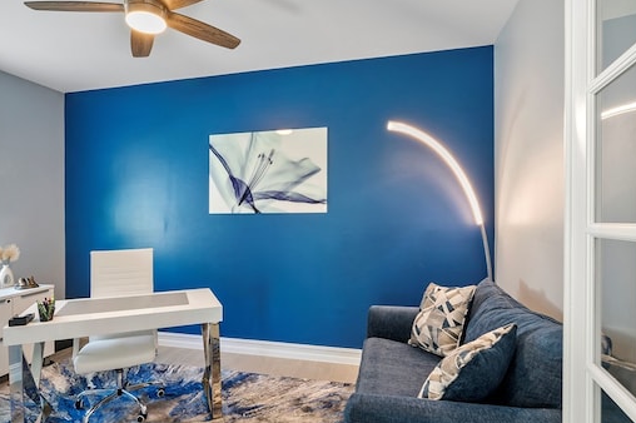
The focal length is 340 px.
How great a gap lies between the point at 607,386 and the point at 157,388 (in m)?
2.63

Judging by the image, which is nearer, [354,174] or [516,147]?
[516,147]

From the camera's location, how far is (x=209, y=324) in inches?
82.9

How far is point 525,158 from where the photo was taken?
2.19 meters

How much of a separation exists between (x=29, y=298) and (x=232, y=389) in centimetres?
185

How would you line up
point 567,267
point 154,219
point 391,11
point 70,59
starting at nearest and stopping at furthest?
point 567,267 → point 391,11 → point 70,59 → point 154,219

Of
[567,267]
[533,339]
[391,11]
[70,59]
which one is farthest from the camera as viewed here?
[70,59]

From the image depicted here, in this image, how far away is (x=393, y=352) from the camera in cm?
210

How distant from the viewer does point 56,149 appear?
3476 millimetres

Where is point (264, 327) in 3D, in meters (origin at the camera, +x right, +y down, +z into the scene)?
(-0.51, 1.08, 3.18)

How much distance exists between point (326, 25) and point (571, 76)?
188 centimetres

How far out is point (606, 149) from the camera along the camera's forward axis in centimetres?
86

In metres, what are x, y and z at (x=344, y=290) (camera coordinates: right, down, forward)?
(0.22, 0.70, 3.05)

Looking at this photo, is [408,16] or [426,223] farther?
[426,223]

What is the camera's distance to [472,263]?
2.90m

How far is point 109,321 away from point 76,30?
212 cm

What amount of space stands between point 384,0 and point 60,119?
11.5 ft

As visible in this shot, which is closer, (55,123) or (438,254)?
(438,254)

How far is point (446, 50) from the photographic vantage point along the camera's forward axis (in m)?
2.90

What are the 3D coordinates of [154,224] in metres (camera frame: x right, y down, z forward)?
(-1.69, 0.13, 3.41)

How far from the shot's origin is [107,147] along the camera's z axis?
11.5 feet

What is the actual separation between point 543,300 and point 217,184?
8.71 ft

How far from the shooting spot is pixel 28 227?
10.4 feet
